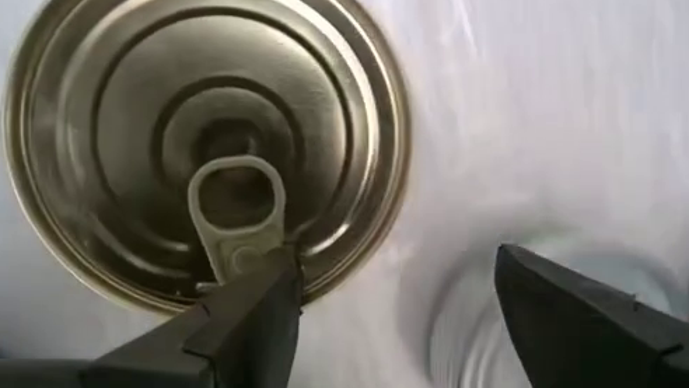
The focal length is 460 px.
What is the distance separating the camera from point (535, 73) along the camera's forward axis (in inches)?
5.98

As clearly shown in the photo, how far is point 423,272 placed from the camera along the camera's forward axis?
15.3 cm

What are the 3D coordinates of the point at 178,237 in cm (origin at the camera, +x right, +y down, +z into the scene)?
(-5.0, 1.3, 14.0)

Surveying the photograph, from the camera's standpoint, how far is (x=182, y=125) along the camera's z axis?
5.40 inches

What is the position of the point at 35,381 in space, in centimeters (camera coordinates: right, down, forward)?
(-2.3, 1.4, 3.5)

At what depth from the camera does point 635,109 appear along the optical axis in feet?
0.522

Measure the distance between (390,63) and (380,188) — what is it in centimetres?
4.0

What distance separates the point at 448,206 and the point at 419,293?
31 millimetres

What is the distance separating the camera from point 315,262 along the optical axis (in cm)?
14.7

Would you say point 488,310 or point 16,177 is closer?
point 16,177

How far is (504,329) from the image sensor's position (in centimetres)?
16.0

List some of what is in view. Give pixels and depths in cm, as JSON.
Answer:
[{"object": "gold-topped tin", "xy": [206, 118], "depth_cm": 13.8}]

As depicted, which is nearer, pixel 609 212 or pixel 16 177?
pixel 16 177

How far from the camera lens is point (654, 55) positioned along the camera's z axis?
158mm

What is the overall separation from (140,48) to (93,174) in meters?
0.039

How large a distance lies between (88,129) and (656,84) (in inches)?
7.54

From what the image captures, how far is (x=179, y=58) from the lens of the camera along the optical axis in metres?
0.135
